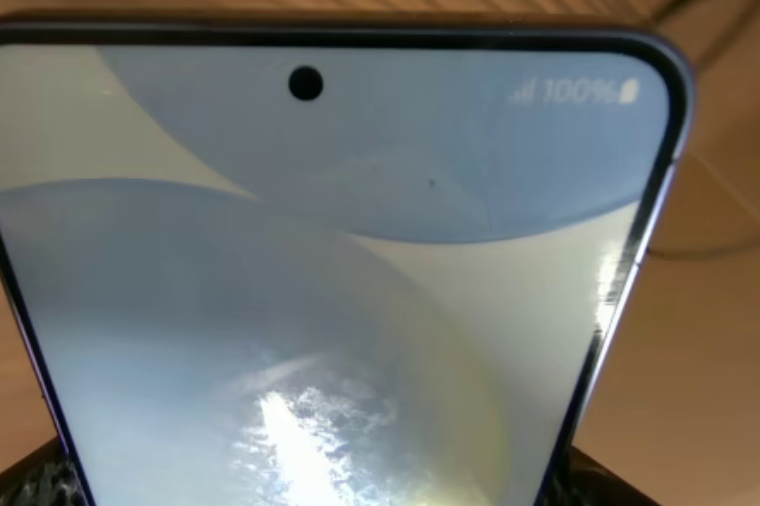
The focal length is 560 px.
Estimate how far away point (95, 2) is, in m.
0.12
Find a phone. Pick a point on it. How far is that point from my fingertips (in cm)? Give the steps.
Where the fingertips would meet: at (316, 466), depth ≈ 9.5 cm
Phone: at (318, 208), depth ≈ 6.3 cm
Ahead = object depth - fingertip depth = 6.3 - 9.5 = -3.2 cm
Right of the fingertips ≈ 0.1 cm
Down from the fingertips ≈ -4.0 cm
Straight-line distance = sqrt(ahead^2 + right^2 + down^2) = sqrt((-3.2)^2 + 0.1^2 + (-4.0)^2) = 5.1 cm
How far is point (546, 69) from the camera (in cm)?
5.3
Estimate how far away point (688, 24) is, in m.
0.33
